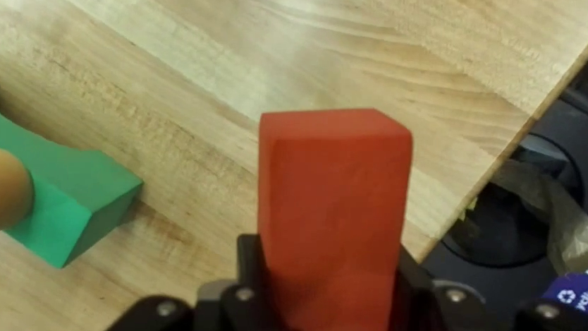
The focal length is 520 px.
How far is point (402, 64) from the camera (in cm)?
27.6
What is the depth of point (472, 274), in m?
0.779
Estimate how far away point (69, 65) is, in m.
0.311
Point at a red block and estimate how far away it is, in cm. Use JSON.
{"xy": [334, 169], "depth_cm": 13.3}
